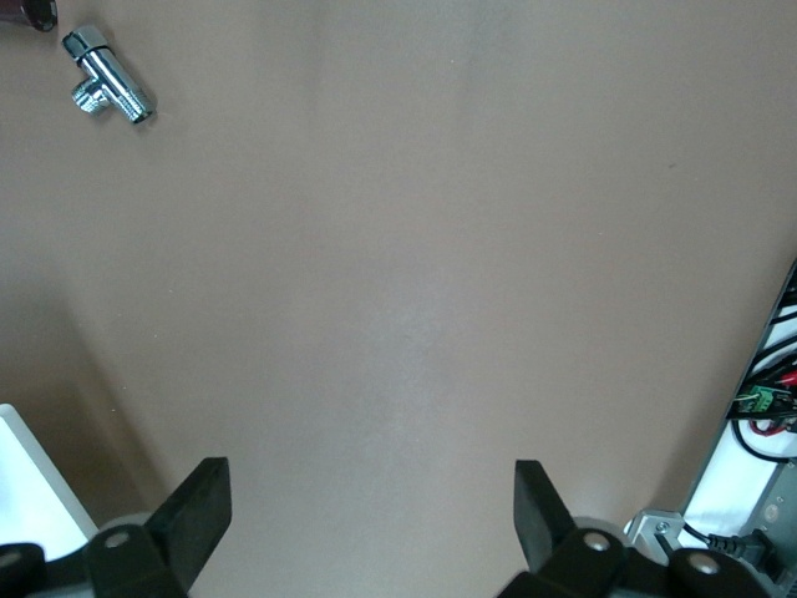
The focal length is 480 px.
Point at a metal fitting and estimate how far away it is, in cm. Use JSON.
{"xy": [108, 86], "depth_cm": 30.9}
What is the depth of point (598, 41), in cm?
31.4
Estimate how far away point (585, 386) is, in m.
0.402
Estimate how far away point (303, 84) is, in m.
0.324
